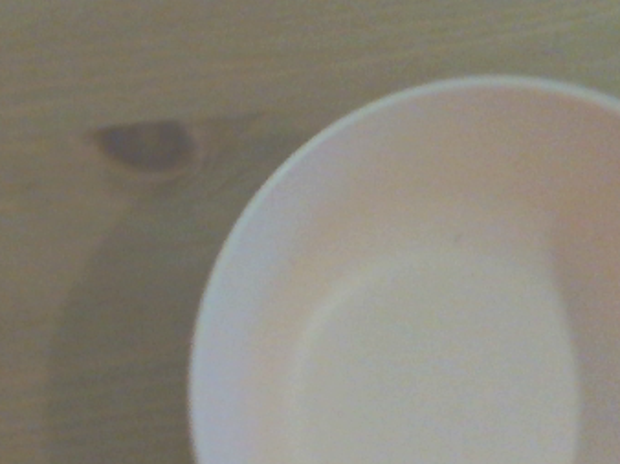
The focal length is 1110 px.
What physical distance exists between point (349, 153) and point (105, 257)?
0.07 meters

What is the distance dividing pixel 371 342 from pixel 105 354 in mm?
65

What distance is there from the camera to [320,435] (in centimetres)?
26.7

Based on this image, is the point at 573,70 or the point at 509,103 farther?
the point at 573,70

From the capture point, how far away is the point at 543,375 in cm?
27.7

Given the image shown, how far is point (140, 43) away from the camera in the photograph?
0.955ft

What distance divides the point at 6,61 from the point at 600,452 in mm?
178

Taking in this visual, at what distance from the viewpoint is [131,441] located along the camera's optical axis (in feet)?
0.86

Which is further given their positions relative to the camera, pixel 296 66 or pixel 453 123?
pixel 296 66

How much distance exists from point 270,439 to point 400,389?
35mm

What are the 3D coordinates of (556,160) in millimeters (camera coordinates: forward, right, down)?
(264, 57, -16)

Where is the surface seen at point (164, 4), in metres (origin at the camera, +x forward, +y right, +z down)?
(0.295, -0.039, -0.061)

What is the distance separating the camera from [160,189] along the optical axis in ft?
0.92

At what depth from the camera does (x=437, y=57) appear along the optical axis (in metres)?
0.30

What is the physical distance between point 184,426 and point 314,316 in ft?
0.14

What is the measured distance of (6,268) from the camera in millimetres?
271

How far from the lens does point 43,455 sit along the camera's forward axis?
0.26 meters

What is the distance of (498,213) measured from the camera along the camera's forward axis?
276mm

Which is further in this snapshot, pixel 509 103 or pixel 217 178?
pixel 217 178

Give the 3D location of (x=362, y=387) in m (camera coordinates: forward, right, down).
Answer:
(0.271, 0.013, 0.038)

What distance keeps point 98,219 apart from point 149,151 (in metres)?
0.02
